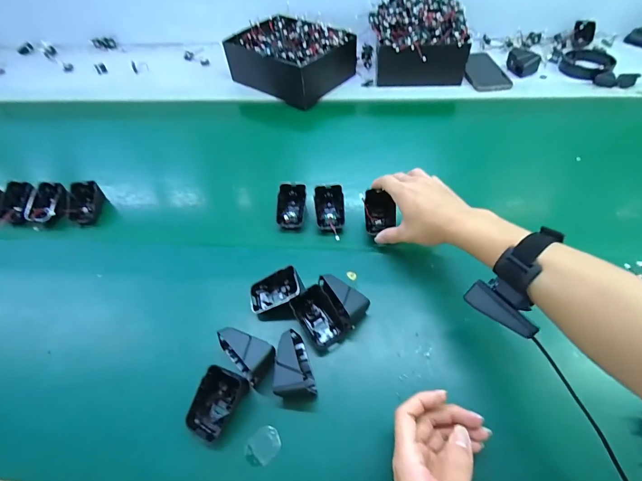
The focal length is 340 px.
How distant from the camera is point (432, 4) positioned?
29.43 inches

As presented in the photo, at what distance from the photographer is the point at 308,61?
68.5 cm

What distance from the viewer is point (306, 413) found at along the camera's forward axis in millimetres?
361

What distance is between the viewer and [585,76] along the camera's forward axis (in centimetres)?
73.0

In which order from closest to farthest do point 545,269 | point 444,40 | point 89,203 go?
point 545,269 → point 89,203 → point 444,40

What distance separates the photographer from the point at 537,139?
1.155 m

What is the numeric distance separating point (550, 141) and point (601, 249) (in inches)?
16.48

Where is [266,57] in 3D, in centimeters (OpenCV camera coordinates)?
(-10.6, -35.9, 67.5)

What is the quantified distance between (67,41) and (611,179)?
1644 millimetres

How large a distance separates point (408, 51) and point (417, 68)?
37 mm

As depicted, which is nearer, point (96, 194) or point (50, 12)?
point (96, 194)

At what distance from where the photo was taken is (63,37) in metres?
0.962

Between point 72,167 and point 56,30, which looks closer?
point 56,30

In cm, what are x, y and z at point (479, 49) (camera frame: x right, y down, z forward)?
(39.1, -46.9, 84.2)

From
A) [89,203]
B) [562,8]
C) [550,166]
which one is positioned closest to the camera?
[89,203]

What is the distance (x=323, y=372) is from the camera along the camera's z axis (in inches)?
15.04

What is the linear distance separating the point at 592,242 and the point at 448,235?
44.75 inches

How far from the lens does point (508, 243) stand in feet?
1.033

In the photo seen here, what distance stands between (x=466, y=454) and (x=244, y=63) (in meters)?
0.772

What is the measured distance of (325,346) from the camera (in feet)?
1.318

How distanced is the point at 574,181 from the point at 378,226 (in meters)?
1.030

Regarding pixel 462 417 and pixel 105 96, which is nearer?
pixel 462 417

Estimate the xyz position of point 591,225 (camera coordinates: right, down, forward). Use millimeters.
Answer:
(950, -50, 1182)
